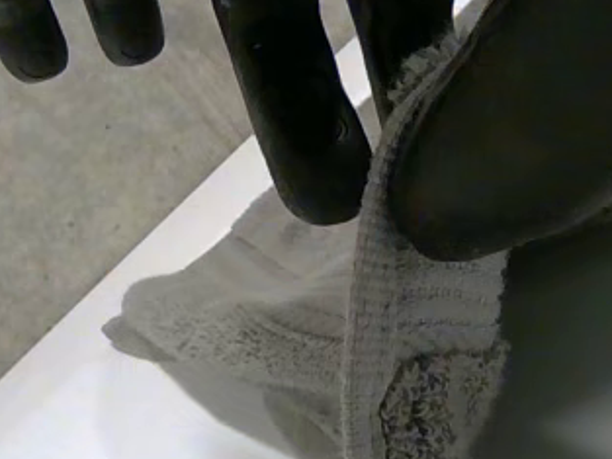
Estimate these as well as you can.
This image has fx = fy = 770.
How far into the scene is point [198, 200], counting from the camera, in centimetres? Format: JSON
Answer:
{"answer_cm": 64.9}
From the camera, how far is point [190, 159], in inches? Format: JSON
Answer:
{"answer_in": 26.9}
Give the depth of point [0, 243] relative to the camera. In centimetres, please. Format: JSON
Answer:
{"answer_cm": 61.7}
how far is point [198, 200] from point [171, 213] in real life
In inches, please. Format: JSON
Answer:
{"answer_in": 1.3}
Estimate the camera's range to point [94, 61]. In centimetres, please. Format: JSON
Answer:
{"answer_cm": 64.3}
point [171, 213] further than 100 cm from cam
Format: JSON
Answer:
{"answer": false}
